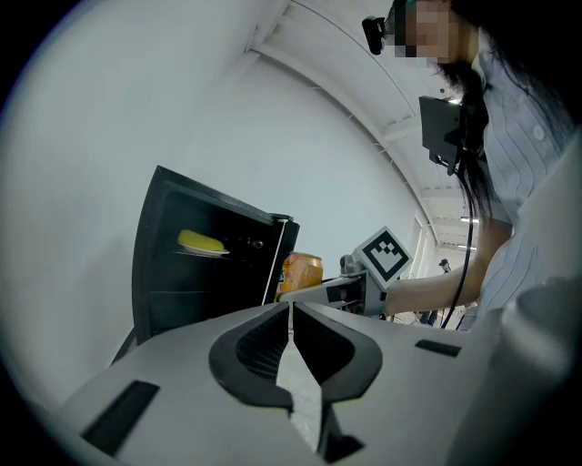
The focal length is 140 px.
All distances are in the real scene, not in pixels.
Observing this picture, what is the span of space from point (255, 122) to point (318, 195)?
33.20 inches

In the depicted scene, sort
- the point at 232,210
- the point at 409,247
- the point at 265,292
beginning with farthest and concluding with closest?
1. the point at 409,247
2. the point at 265,292
3. the point at 232,210

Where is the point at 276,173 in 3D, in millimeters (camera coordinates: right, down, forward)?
(-117, -478, 1050)

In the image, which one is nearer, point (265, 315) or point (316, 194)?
point (265, 315)

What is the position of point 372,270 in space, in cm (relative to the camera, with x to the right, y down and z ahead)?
(10.0, 4.7, 15.2)

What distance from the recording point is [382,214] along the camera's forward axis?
179.6cm

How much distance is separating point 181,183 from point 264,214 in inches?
9.18

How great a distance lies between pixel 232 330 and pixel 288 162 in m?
1.218

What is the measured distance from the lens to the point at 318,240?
50.51 inches

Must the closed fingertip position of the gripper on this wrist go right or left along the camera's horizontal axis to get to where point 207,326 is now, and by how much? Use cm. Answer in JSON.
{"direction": "left", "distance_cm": 5.5}

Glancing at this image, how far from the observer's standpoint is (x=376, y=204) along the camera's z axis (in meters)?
1.716

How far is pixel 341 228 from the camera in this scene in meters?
1.410

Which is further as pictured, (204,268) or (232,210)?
(204,268)

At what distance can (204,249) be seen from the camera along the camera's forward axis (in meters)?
0.387

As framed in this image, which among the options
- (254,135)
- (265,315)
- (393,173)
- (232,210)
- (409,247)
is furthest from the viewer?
(409,247)

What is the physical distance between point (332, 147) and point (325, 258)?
3.817ft

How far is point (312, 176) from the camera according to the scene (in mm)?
1203

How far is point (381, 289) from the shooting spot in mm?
145

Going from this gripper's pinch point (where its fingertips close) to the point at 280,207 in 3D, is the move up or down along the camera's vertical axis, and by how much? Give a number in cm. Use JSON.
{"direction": "up", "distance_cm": 25.3}

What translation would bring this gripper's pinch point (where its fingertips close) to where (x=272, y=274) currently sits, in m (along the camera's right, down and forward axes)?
(-0.070, 0.083, 0.326)

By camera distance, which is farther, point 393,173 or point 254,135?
point 393,173

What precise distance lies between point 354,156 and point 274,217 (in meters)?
1.566

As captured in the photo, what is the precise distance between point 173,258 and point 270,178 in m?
0.851

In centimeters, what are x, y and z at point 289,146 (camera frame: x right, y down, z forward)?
(-1.5, -74.6, 108.1)

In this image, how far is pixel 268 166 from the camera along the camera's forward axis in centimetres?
101.5

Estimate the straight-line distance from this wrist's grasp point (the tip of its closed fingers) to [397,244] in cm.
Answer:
15.3

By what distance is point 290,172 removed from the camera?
1.104 metres
